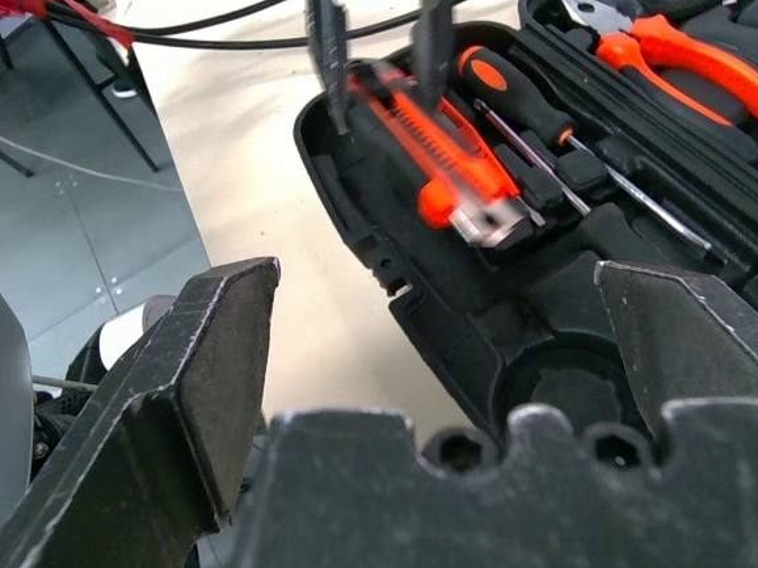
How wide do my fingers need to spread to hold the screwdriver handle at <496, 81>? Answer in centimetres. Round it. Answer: ~2 centimetres
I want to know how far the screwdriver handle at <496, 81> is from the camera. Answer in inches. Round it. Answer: ~11 inches
